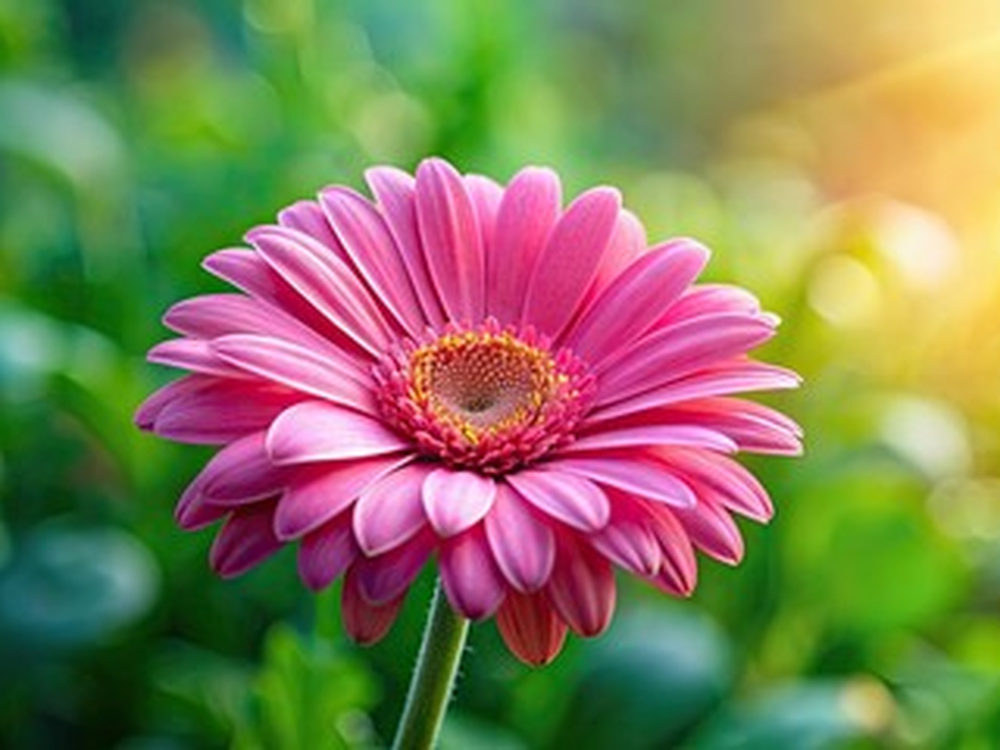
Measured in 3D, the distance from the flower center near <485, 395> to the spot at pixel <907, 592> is 10.6 inches.
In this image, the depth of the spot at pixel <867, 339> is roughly 32.6 inches.
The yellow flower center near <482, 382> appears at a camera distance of 18.2 inches.
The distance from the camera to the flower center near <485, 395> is 18.1 inches.
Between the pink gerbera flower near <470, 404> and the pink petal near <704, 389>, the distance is 1.7 inches.
